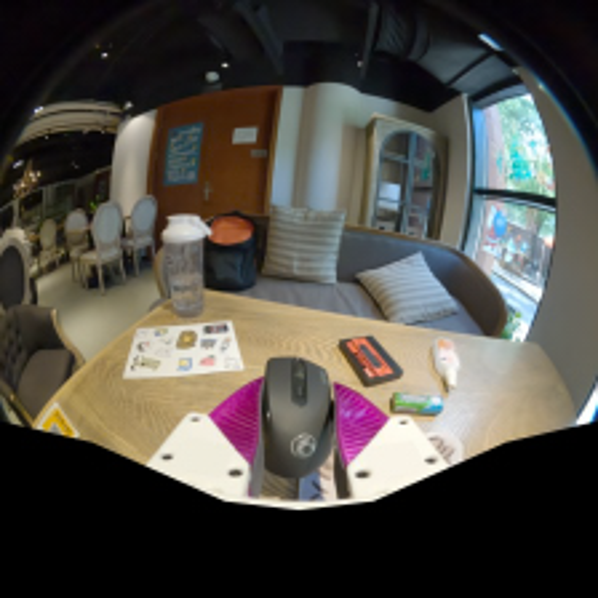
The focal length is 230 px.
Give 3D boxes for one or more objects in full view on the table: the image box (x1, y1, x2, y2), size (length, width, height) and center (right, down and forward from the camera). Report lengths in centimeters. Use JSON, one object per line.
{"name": "green battery", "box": [390, 392, 443, 416], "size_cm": [9.1, 2.6, 2.2], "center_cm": [18.3, 16.5, 30.1]}

